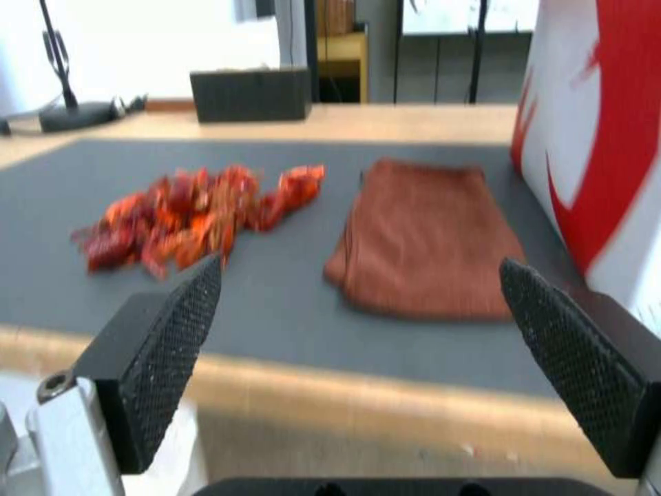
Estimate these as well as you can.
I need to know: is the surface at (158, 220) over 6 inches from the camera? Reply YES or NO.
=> YES
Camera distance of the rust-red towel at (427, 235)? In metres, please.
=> 0.279 metres
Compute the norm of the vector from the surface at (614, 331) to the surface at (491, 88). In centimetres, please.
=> 260.8 centimetres
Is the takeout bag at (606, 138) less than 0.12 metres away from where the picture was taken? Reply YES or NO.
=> NO
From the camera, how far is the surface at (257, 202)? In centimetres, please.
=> 33.3 centimetres
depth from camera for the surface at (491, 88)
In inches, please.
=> 91.0 inches
